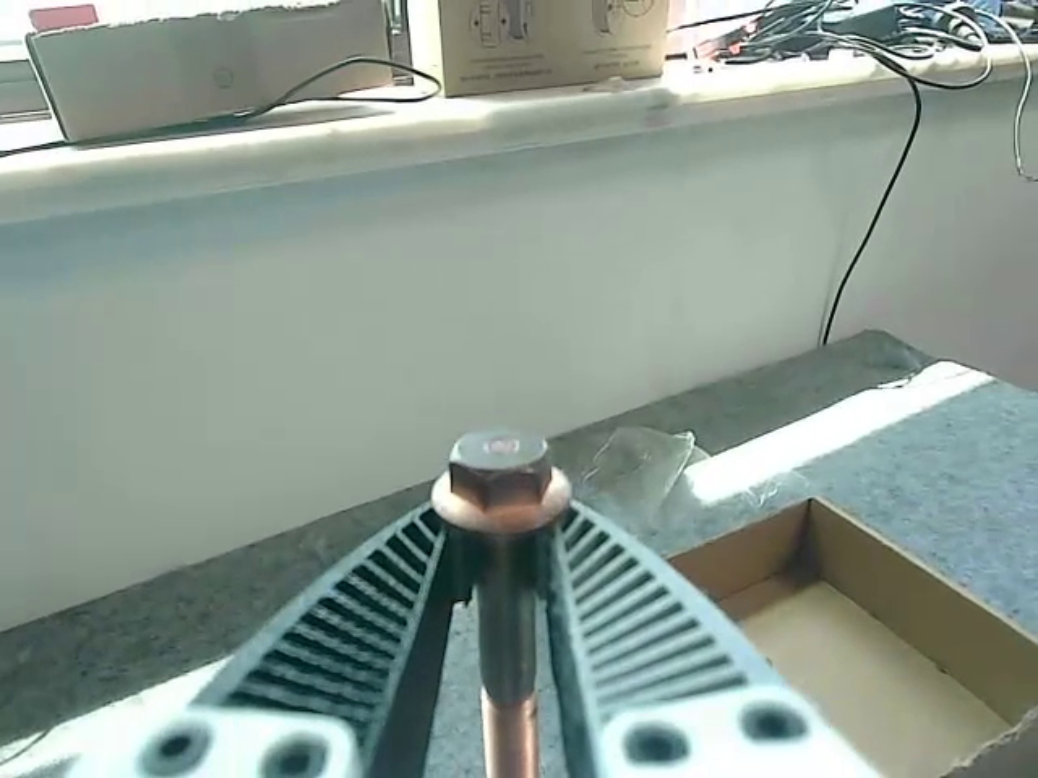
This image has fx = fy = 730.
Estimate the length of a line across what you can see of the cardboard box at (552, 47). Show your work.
Physical size ≈ 18.7 cm
Opposite edges: (412, 47), (664, 47)
Size in pixels = 664 - 412 = 252 px
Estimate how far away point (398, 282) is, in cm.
49.3
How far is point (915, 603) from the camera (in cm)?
38.5
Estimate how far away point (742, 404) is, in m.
0.65
